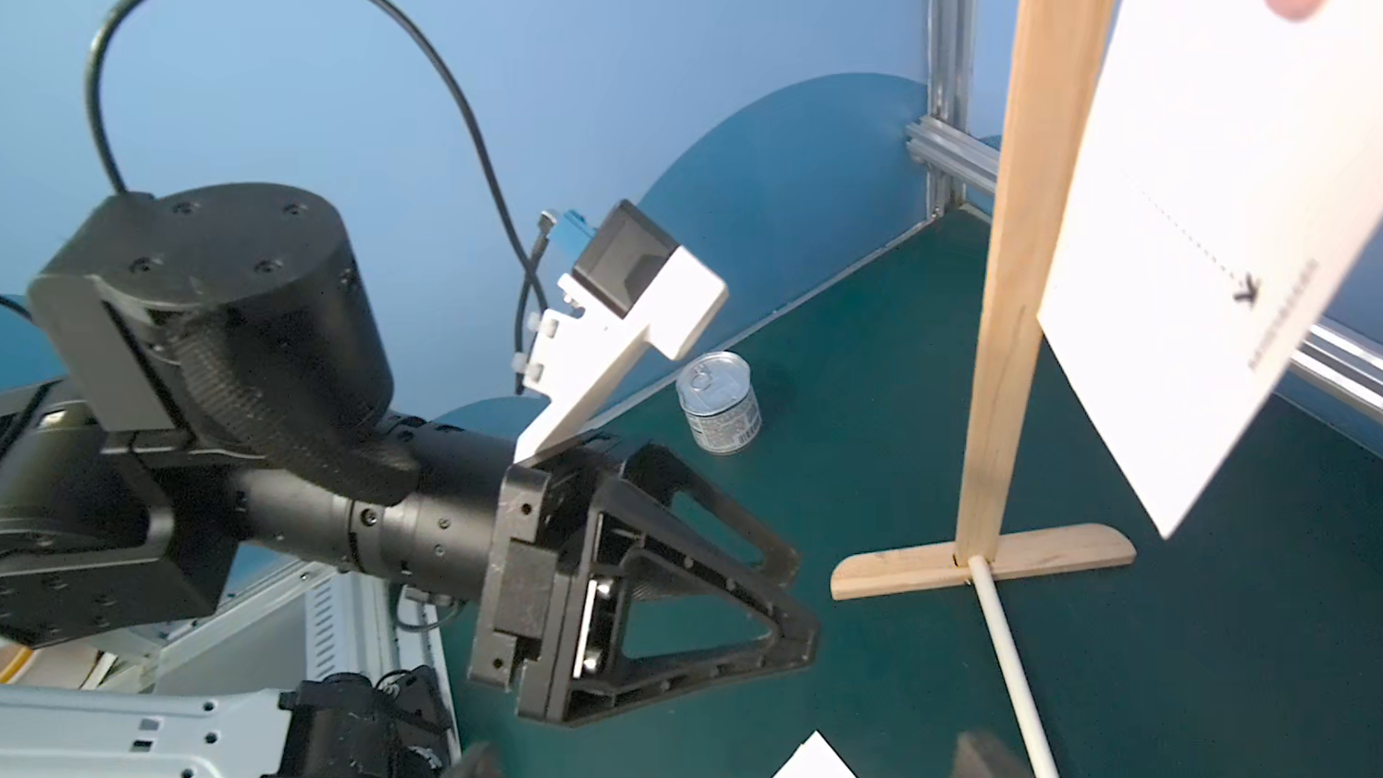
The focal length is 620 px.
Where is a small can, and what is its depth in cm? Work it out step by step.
Location: (719, 401)
Opposite edges: (684, 412), (756, 395)
Apparent size = √((756 - 684)² + (412 - 395)²) = 74 px
Real size ≈ 7.0 cm
Depth = focal length × real size / apparent size = 620 × 7.0 / 74 = 58.6 cm
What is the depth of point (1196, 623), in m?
0.433
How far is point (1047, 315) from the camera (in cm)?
27.3
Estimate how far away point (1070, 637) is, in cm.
44.6
